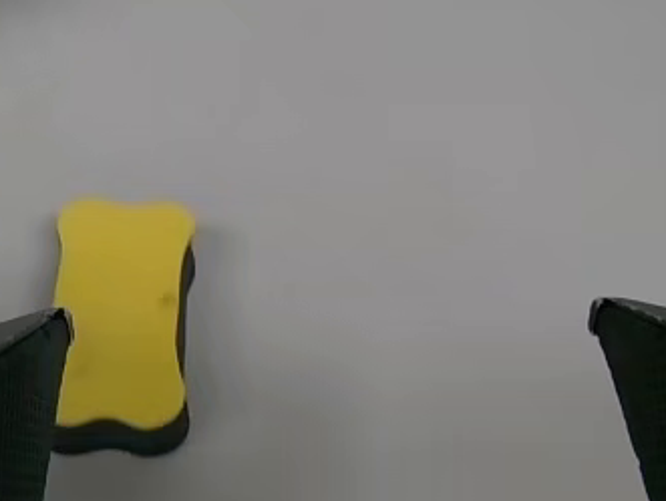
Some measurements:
* **the eraser at pixel <121, 318> z-depth:** 7 in.
* **distance camera to the point at <216, 451>:** 7 in.
* **farthest of the point at <258, 381> and the point at <91, 196>:** The point at <91, 196>.
* **the point at <186, 435> depth (from camera):** 7 in.
